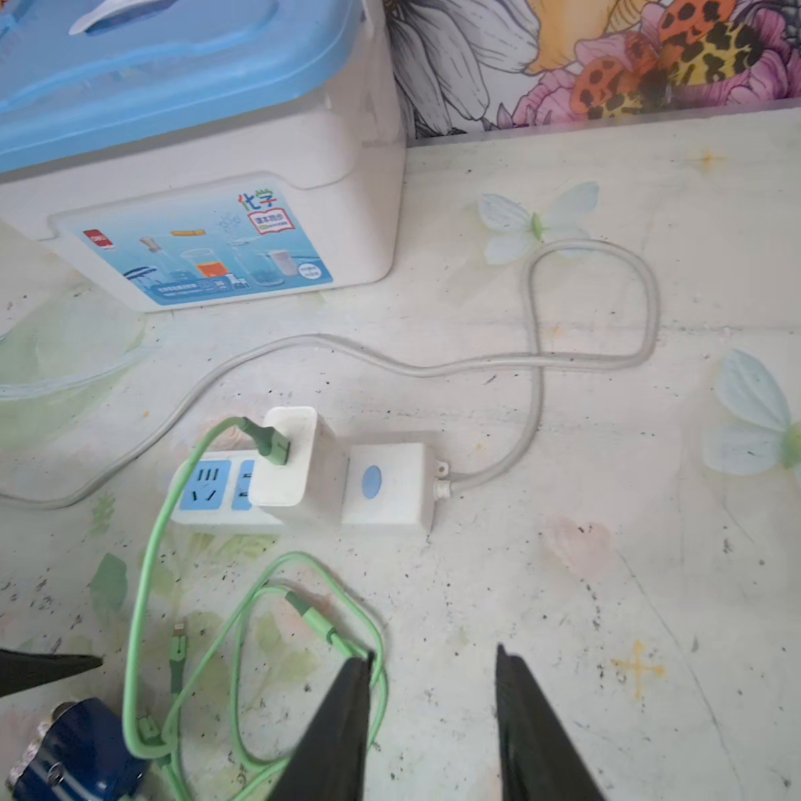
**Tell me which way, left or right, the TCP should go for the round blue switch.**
left

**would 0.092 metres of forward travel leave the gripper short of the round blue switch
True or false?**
true

